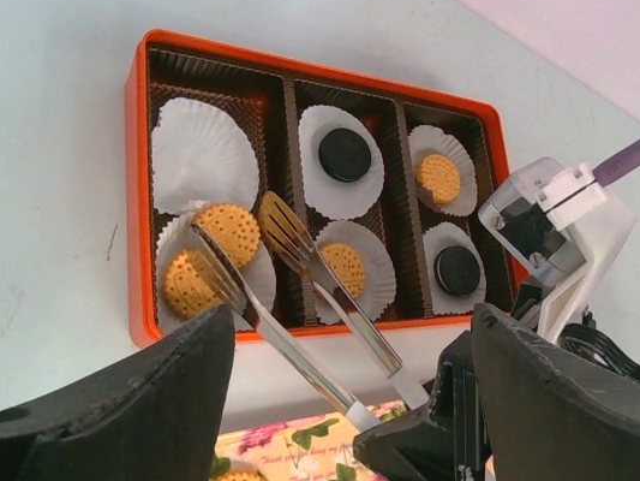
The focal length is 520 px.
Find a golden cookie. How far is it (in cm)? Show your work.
Position in the image: (437, 173)
Endpoints: (424, 158), (455, 195)
Size in pixels = sqrt((455 - 424)**2 + (195 - 158)**2) = 48 px
Actual size ~ 4.7 cm
Depth = focal length * actual size / size in pixels = 520 * 4.7 / 48 = 50.9 cm
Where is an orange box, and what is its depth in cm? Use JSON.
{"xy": [423, 106], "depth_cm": 46.0}
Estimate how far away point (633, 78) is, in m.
0.674
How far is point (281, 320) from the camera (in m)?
0.372
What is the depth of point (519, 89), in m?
0.620
